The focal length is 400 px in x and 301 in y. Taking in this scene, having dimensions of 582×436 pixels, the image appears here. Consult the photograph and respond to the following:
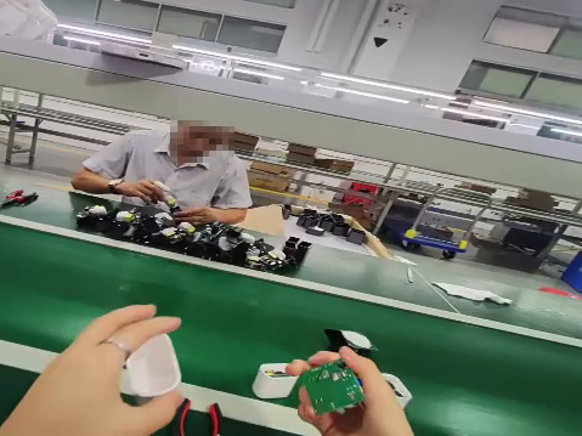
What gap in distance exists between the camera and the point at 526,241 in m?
6.871

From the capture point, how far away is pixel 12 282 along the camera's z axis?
0.764 meters

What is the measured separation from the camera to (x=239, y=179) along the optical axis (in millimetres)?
1367

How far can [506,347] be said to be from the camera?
2.961ft

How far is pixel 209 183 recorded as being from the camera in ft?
4.224

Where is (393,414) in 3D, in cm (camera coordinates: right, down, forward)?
(6.7, 17.9, 30.2)

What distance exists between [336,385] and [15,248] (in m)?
0.844

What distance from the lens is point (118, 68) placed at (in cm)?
34.1

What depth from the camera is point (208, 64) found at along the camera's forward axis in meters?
3.849

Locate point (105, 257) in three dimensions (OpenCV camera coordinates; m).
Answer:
(-0.414, 0.118, 0.846)

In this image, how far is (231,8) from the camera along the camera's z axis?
5088 millimetres

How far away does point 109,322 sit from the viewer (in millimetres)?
219

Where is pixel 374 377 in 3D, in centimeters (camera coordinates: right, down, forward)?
(5.7, 15.3, 31.4)
